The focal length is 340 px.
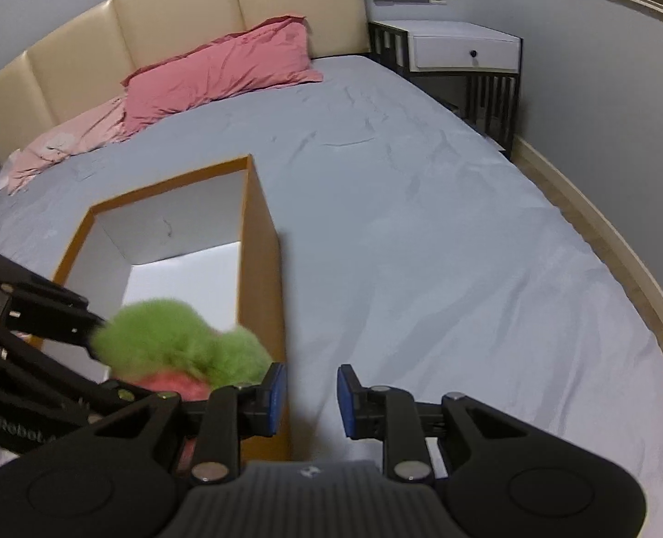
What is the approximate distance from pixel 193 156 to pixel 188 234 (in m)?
0.32

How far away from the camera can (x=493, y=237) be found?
37.1 centimetres

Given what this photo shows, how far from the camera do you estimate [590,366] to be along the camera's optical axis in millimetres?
243

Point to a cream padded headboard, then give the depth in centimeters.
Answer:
[134, 31], 82.2 centimeters

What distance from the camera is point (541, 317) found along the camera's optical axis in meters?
0.29

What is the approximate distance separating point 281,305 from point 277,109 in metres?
0.59

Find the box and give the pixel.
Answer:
[259, 257]

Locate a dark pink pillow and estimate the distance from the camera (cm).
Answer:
(222, 68), 88.1 cm

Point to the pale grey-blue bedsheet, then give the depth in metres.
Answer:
(433, 257), 0.359 metres

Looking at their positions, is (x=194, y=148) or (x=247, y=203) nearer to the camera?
(x=247, y=203)

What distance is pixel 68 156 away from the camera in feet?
2.82

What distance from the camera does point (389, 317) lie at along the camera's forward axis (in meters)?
0.31

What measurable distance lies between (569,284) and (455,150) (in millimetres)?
301

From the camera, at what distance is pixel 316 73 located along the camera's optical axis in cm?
87.7

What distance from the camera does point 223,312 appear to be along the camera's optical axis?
1.107 ft

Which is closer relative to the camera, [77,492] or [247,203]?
[77,492]

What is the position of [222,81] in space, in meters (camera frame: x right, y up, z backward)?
(-0.314, 0.568, -0.877)

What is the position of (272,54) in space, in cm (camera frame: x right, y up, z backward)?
(-16.5, 65.4, -88.0)

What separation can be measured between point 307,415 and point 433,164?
0.40 metres

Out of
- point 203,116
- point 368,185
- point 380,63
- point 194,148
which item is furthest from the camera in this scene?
point 380,63

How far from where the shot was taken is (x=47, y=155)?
0.85 meters

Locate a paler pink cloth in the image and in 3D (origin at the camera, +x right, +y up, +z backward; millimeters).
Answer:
(65, 149), at (-883, 430, -848)
